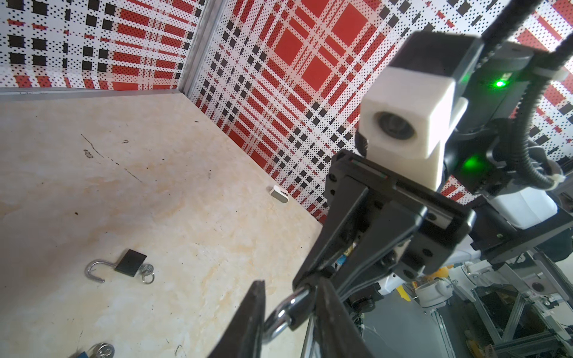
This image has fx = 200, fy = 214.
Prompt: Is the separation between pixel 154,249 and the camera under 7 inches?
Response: No.

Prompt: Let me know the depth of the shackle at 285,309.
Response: That's 4 inches.

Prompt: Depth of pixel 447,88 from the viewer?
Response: 3 inches.

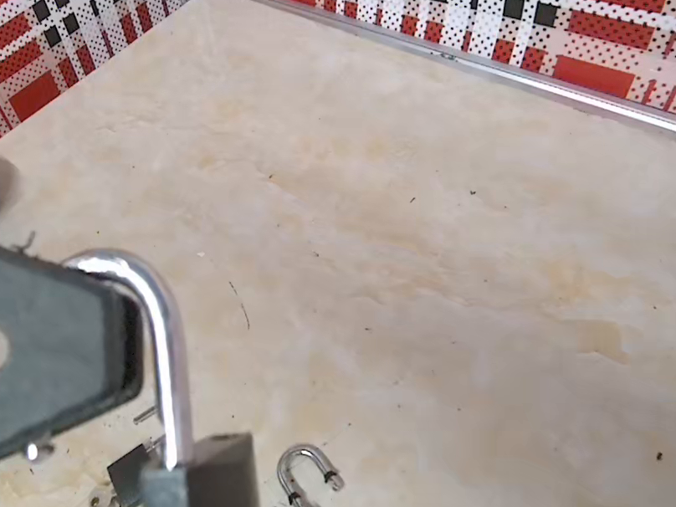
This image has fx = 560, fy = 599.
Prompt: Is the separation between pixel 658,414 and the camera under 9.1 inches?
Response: No.

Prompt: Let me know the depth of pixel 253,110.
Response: That's 23 inches.

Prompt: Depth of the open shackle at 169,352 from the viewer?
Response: 3 inches.

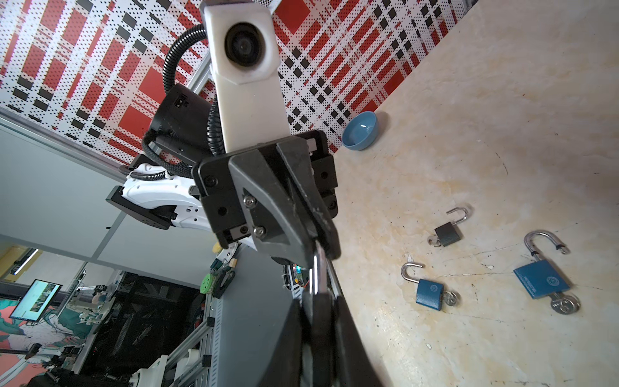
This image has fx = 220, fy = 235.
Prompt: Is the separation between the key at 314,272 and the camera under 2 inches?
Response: No.

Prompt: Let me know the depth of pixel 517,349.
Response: That's 10 inches.

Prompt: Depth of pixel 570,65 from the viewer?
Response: 14 inches.

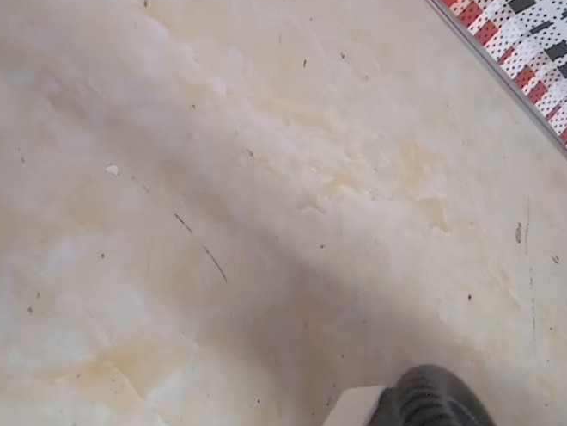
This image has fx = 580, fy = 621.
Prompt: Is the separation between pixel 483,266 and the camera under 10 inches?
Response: No.

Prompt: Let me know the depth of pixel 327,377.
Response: That's 15 inches.

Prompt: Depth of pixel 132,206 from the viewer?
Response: 12 inches.

